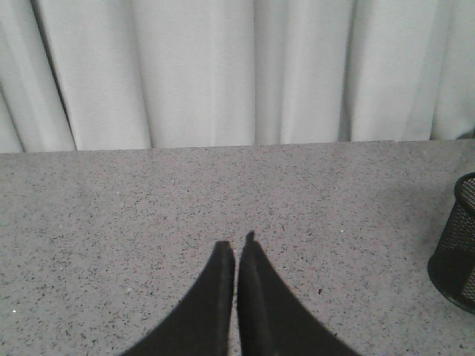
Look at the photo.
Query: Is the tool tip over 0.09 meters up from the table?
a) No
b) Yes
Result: b) Yes
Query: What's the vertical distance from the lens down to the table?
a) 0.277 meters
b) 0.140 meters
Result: a) 0.277 meters
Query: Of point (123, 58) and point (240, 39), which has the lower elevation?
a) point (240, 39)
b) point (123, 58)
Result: b) point (123, 58)
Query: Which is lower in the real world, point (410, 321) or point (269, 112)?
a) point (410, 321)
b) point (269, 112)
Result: a) point (410, 321)
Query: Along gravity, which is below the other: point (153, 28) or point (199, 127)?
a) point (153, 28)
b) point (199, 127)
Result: b) point (199, 127)
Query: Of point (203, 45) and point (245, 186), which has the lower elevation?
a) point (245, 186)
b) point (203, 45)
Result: a) point (245, 186)
